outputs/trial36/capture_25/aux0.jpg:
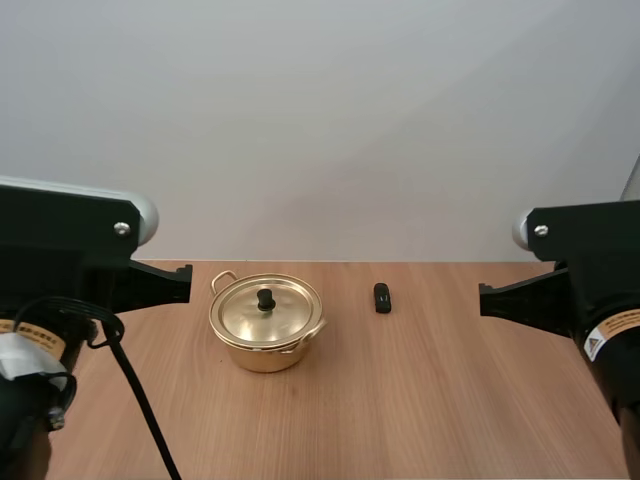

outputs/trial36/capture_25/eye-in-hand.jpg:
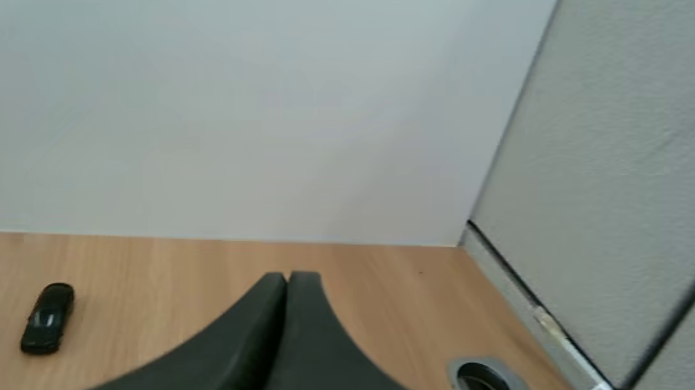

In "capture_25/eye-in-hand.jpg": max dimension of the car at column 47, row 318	6.3cm.
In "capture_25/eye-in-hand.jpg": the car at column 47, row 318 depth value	39.3cm.
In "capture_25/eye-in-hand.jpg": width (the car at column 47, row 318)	2.8cm.
